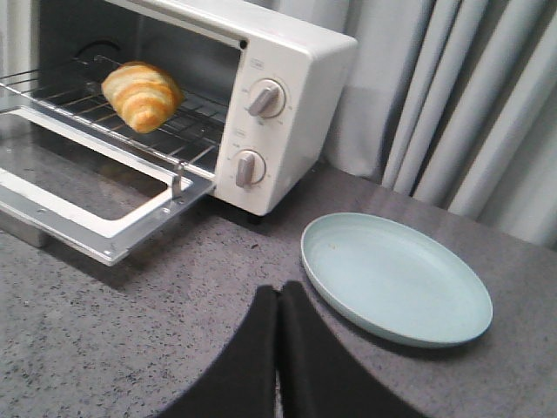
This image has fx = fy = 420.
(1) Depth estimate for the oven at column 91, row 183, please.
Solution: 47 cm
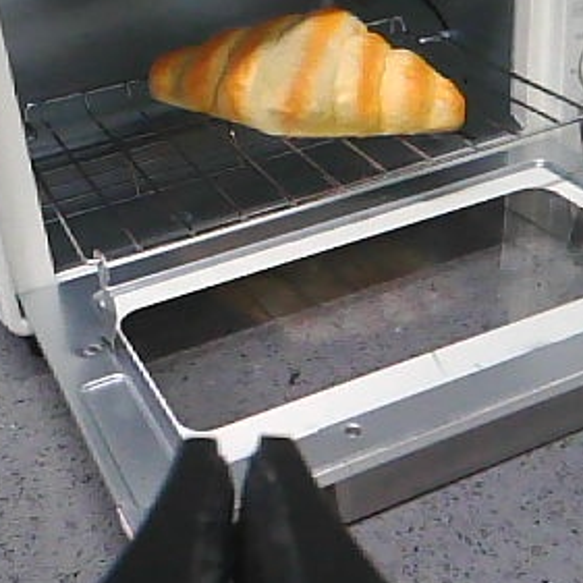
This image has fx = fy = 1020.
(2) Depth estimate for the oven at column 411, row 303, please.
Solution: 48 cm
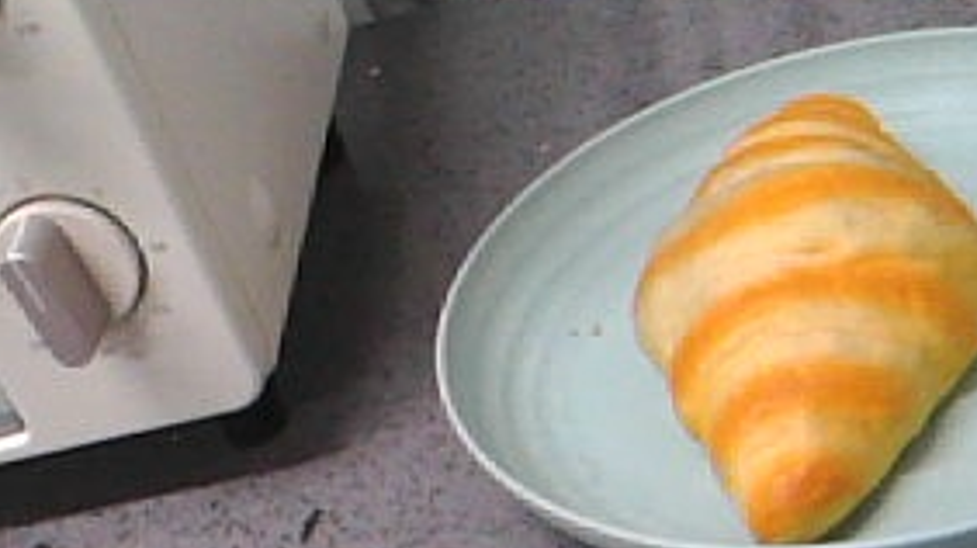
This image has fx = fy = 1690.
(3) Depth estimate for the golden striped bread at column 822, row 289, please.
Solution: 36 cm
